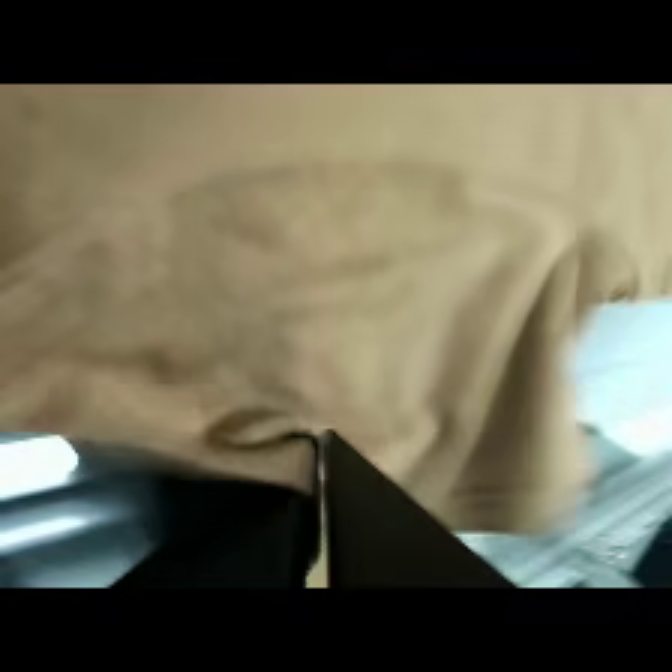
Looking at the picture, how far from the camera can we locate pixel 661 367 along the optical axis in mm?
431

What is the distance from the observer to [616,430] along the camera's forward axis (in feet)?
1.416

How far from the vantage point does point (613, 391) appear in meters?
0.404

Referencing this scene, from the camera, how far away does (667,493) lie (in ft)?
1.806

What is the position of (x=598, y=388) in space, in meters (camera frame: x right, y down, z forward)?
(0.154, 0.022, 0.389)

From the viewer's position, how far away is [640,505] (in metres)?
0.519

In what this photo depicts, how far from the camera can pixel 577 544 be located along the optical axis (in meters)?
0.453

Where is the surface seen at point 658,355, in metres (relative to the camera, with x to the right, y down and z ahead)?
(0.201, 0.005, 0.419)

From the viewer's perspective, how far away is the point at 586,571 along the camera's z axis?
1.444ft

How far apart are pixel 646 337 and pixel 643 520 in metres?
0.196

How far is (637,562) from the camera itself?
0.563 m

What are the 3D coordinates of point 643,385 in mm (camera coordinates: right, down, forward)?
(195, 22, 425)

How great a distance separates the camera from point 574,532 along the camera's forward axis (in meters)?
0.454
